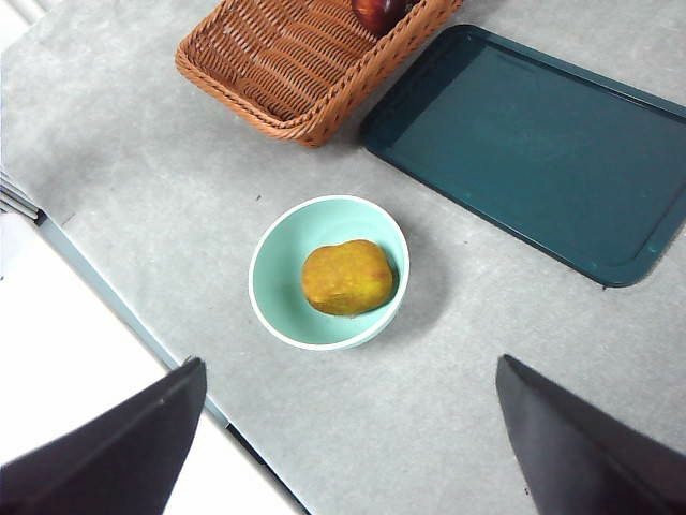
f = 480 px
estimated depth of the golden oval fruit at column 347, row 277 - 35.0 cm.
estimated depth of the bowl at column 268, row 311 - 35.9 cm.
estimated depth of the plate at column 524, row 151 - 40.4 cm.
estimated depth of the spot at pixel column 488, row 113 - 42.9 cm.
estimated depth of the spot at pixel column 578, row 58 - 43.3 cm.
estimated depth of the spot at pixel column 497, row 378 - 12.3 cm.
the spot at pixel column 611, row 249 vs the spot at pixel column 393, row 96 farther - The spot at pixel column 393, row 96.
